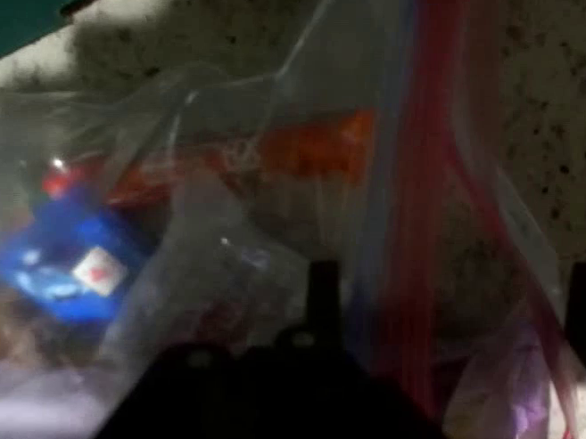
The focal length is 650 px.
The distance from the camera to the point at (210,107) is twenty-one centimetres.
Looking through the camera, the orange strip at (313,149) is about twenty centimetres away.
In camera coordinates, the point at (576,256) has a depth of eighteen centimetres.
Along the camera's viewing axis, the point at (532,346) is eighteen centimetres out.
The point at (440,331) is at a depth of twenty centimetres.
